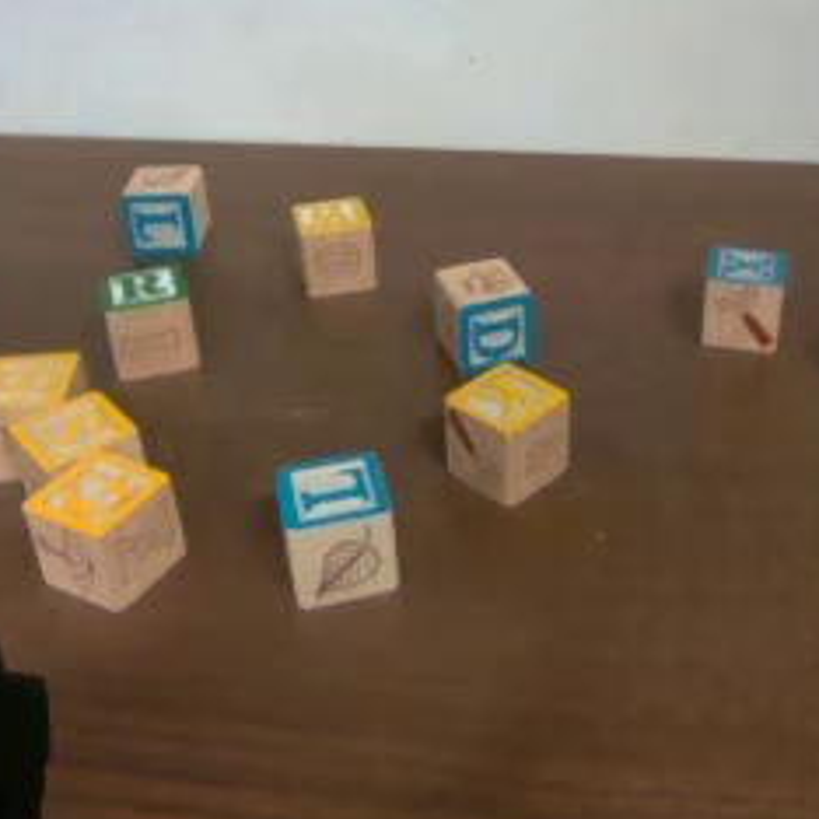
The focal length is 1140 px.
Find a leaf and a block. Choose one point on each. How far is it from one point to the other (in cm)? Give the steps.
Leaf: at (351, 558), depth ≈ 32.9 cm
Block: at (103, 519), depth ≈ 32.1 cm
Gap in the image plane ≈ 7.0 cm
Depth gap = 32.9 - 32.1 = 0.8 cm
Total distance = √(gap in the image plane² + depth gap²) = √(7.0² + 0.8²) = 7.0 cm
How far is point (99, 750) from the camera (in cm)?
29.0
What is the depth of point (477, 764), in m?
0.288
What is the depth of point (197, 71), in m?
0.620
